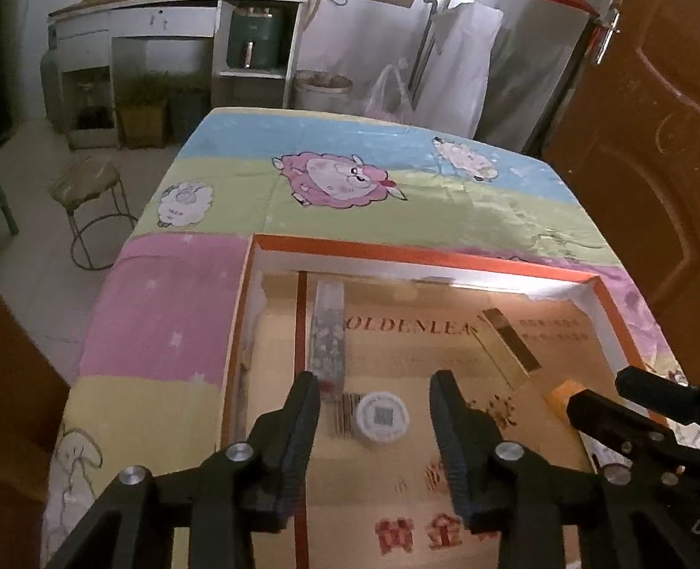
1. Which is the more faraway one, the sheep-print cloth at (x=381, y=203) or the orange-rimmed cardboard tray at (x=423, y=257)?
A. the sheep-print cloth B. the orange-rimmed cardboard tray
A.
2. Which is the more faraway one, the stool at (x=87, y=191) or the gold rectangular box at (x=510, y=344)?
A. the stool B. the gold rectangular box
A.
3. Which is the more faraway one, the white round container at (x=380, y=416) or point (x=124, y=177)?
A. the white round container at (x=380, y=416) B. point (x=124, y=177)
B.
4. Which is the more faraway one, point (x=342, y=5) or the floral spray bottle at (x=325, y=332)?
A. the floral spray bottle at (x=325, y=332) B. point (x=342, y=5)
B.
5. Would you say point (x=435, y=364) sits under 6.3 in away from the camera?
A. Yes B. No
B.
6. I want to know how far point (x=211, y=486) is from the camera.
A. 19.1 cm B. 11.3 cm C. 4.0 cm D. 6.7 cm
D.
